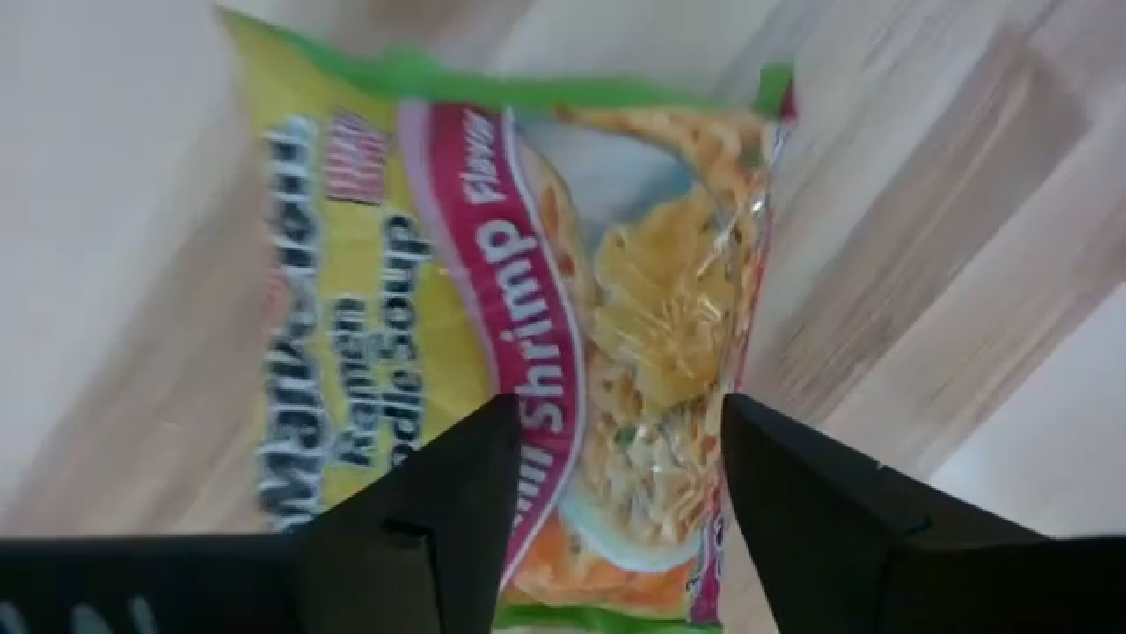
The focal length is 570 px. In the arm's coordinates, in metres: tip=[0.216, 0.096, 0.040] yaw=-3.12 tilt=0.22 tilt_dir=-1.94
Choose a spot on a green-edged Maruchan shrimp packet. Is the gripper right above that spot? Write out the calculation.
Green-edged Maruchan shrimp packet: at (528, 302)
Going straight down, the gripper lands at: (619, 418)
Error right in the picture ~ -0.016 m
Error up in the picture ~ 0.023 m
Picture right, in the arm's axes = (cos(yaw), sin(yaw)) = (cos(-3.12), sin(-3.12)) = (-1.000, -0.022)
Picture up, in the arm's axes = (-sin(yaw), cos(yaw)) = (0.022, -1.000)
Move = error right * picture right + error up * picture up = -0.016 * (-1.000, -0.022) + 0.023 * (0.022, -1.000) = (0.017, -0.023) m
Target = tip + move = (0.216, 0.096) + (0.017, -0.023) = (0.233, 0.073) m
Length of the move = sqrt(0.017**2 + (-0.023)**2) = 0.029 m
Lined up (within 0.02 m)? 0.029 >= 0.02, so no
